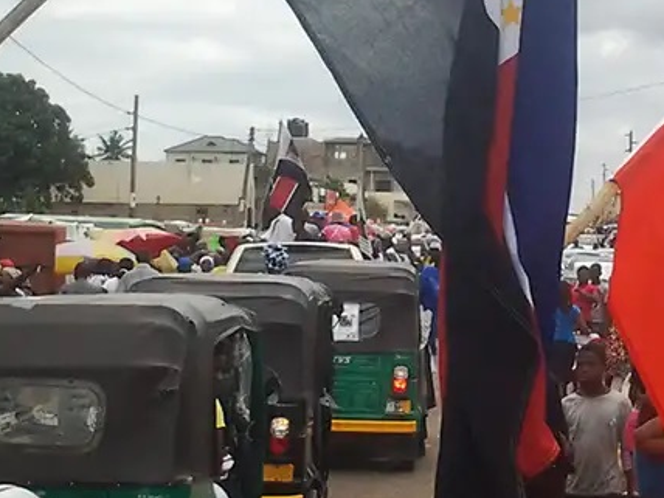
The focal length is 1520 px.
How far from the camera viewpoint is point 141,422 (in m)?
6.89

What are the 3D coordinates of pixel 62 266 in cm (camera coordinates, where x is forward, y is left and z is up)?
(2196, 376, -25)

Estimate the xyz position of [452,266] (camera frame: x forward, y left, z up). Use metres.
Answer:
(2.40, -0.19, -0.03)

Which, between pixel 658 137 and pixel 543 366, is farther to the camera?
pixel 658 137

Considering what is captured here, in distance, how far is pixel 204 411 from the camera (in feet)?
23.3

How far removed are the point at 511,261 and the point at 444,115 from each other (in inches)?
10.1

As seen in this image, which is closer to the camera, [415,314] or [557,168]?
[557,168]

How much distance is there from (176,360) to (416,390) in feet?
22.2

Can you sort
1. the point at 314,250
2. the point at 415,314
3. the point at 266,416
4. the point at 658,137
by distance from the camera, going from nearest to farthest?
1. the point at 658,137
2. the point at 266,416
3. the point at 415,314
4. the point at 314,250

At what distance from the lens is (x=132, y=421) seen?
272 inches

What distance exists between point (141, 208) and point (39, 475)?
74.5m

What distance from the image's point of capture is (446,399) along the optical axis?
242 centimetres

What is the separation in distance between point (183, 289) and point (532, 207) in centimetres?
853

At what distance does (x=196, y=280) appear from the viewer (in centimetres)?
1110

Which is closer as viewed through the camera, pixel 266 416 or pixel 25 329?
pixel 25 329

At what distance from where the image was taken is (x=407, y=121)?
2.39 metres

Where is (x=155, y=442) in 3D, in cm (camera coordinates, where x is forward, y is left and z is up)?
(684, 77, -86)

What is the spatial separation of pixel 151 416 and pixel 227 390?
0.94 m

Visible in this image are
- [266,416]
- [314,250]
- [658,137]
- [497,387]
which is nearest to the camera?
[497,387]

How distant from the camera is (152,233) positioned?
2458cm

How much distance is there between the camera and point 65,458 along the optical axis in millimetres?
6905

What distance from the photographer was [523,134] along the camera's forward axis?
250 cm

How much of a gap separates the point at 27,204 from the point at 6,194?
114 cm
